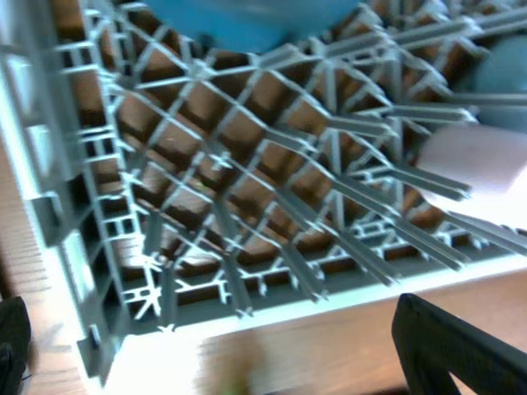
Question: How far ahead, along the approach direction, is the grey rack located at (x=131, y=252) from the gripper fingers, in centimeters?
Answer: Around 19.2 centimeters to go.

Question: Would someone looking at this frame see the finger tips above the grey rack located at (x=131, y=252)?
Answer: No.

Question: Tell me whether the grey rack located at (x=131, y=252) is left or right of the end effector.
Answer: Should be left.

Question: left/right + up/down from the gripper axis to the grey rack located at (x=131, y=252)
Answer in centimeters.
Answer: Shift 7.4 centimeters left and 10.4 centimeters down.

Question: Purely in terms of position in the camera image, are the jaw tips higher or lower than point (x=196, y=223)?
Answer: In the camera image, the jaw tips appear lower than point (x=196, y=223).

